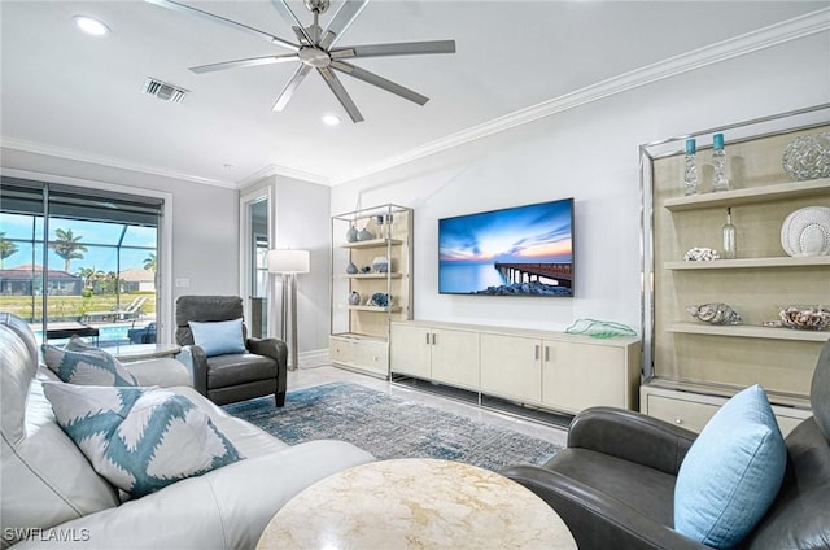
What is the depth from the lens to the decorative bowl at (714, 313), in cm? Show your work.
Edge pixels: (689, 313), (739, 314)
Physical size across the line of sight ≈ 31.5 cm
Size in the image = √((739 - 689)² + (314 - 313)²) = 50 px
Focal length ≈ 390 px
Depth = focal length · physical size / size in the image = 390 · 31.5 / 50 = 245.7 cm
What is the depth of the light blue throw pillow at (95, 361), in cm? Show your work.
Edge pixels: (42, 346), (137, 385)
Physical size across the line of sight ≈ 41.9 cm
Size in the image = √((137 - 42)² + (385 - 346)²) = 103 px
Depth = focal length · physical size / size in the image = 390 · 41.9 / 103 = 158.7 cm
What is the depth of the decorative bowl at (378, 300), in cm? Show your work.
Edge pixels: (367, 298), (391, 301)
Physical size across the line of sight ≈ 29.9 cm
Size in the image = √((391 - 367)² + (301 - 298)²) = 24 px
Depth = focal length · physical size / size in the image = 390 · 29.9 / 24 = 485.9 cm
